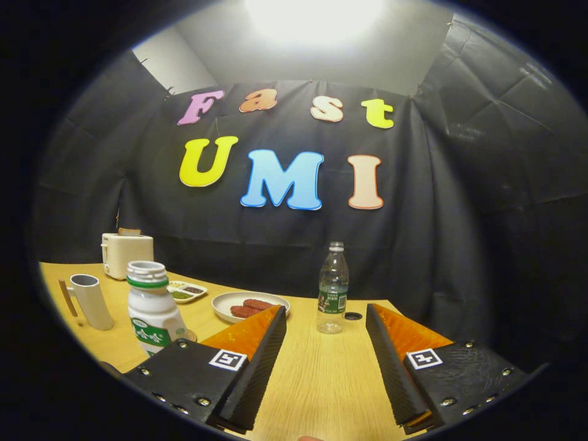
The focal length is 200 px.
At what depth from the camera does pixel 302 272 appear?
84.8 centimetres

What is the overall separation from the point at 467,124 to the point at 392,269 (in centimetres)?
81.2

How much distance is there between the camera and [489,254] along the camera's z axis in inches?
15.64

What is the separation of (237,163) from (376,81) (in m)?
1.194

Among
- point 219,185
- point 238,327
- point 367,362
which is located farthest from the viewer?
point 219,185

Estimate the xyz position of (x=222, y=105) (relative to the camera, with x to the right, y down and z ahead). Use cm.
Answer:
(-52.7, -88.3, 107.7)

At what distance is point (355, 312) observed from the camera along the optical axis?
509 mm

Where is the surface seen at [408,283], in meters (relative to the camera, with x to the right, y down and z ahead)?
(0.496, 0.323, 0.738)

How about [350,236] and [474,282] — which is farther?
[350,236]

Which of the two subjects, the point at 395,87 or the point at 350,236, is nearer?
the point at 350,236

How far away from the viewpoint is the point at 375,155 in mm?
915

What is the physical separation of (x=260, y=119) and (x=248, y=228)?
709 mm

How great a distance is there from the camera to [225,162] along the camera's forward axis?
986 millimetres

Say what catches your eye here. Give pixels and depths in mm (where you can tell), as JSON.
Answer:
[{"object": "toaster", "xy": [127, 252]}, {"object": "table", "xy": [324, 379]}, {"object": "coaster", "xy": [353, 316], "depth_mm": 471}, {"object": "juice bottle", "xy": [152, 310]}, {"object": "small divided dish", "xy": [186, 291], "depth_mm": 544}, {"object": "clear bottle", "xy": [333, 288]}]

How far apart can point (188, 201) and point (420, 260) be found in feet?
3.891

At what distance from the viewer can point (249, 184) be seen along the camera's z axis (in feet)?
3.083

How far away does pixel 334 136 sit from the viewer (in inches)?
37.37

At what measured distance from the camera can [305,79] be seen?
1.089m
